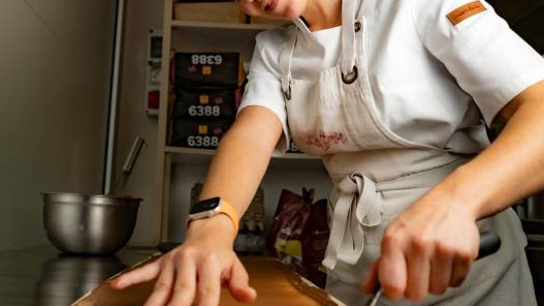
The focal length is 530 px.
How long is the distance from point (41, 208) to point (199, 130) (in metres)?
0.59

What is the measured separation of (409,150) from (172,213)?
1518mm

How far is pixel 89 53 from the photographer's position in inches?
81.1

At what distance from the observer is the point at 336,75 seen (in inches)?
36.5

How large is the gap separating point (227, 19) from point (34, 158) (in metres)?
0.85

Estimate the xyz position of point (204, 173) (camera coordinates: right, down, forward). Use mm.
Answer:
(-286, 85, 2248)

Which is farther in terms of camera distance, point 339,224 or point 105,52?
point 105,52

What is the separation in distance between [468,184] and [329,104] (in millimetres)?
413

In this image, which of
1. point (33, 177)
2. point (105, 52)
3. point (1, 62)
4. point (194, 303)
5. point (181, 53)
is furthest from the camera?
point (105, 52)

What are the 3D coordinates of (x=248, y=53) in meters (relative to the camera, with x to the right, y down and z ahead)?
(-0.10, -0.41, 2.16)

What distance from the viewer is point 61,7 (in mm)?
1725

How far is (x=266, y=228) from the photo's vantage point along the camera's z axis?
219 centimetres

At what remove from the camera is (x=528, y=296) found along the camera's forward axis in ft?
2.97

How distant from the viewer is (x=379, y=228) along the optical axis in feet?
2.96

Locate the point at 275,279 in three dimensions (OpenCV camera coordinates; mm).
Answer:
(3, 162, 692)

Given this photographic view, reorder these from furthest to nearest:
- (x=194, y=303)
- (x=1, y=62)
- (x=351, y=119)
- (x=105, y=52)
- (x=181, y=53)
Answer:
(x=105, y=52)
(x=181, y=53)
(x=1, y=62)
(x=351, y=119)
(x=194, y=303)

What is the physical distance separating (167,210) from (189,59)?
1.91 ft

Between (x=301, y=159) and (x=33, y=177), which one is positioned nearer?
(x=33, y=177)

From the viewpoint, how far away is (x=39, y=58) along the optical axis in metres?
1.53

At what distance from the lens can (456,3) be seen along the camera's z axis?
2.53 ft

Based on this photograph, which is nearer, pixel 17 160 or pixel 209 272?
pixel 209 272

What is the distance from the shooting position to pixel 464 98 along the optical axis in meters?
0.86

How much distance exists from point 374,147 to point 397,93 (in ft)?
0.36
